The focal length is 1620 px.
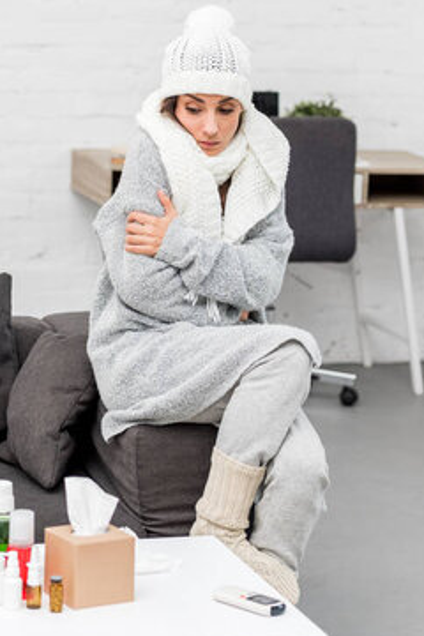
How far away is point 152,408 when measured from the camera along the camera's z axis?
2.98 metres

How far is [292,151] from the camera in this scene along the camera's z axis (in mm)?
4837

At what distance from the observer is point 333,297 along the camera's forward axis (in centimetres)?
580

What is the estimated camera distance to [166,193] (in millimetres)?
3196

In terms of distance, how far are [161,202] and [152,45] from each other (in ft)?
7.71

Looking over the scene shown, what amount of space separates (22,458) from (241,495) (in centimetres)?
47

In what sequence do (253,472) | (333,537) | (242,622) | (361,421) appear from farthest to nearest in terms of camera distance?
(361,421) → (333,537) → (253,472) → (242,622)

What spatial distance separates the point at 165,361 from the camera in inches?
120

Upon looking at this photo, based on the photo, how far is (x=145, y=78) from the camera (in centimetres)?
542

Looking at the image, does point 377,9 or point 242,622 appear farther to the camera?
point 377,9

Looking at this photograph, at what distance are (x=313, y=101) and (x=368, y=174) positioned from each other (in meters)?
0.51

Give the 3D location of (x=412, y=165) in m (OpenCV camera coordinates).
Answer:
(0.66, -0.50, 5.32)

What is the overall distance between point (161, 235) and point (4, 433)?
1.74 feet

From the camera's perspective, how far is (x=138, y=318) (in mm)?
3154

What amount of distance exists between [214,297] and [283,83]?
2.56 metres

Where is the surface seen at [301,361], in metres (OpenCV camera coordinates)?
(0.16, 0.08, 2.97)

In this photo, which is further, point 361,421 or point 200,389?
point 361,421

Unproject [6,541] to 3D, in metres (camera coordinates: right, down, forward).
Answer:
(-0.30, 0.33, 2.39)

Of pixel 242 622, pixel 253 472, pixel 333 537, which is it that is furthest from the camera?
pixel 333 537

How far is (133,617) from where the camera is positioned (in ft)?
7.34

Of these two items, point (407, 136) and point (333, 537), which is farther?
point (407, 136)

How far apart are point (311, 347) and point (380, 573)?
867 millimetres

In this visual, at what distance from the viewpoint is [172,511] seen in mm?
3007
